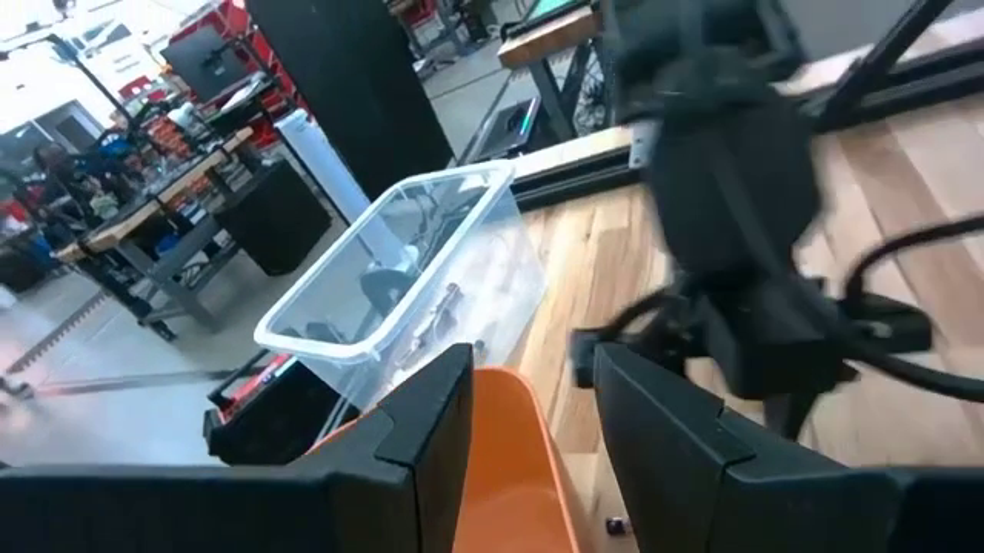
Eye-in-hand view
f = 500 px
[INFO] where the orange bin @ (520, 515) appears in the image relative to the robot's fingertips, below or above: below
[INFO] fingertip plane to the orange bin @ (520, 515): 19.3 cm
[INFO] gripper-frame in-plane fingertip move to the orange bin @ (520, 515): right: 0.8 cm and down: 23.7 cm
